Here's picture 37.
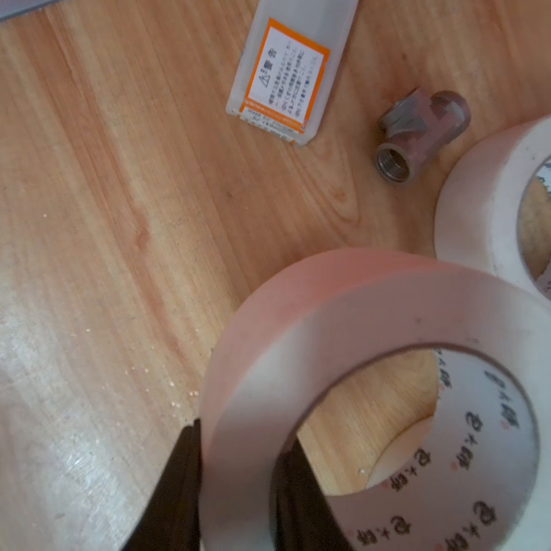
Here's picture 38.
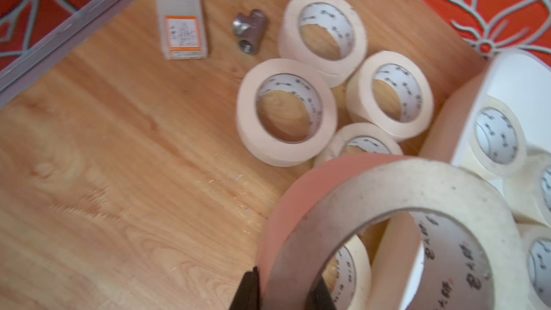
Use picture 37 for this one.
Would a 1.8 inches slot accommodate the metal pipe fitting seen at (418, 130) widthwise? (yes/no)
yes
